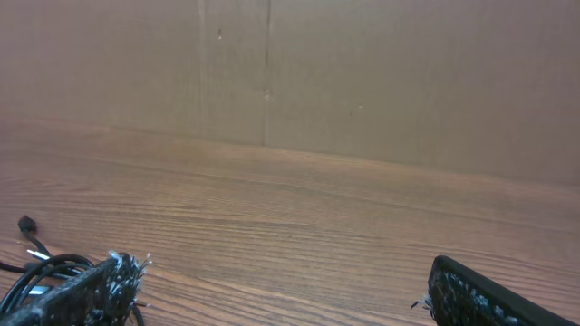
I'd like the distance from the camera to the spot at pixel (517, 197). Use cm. ~50.9 cm.
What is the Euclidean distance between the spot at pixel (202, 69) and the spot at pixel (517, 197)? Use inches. ~25.4 in.
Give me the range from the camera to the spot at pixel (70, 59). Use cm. ~66.4 cm.
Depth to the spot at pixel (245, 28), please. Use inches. ~22.4 in.
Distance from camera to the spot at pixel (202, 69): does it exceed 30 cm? Yep.
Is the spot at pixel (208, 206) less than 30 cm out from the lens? Nope.
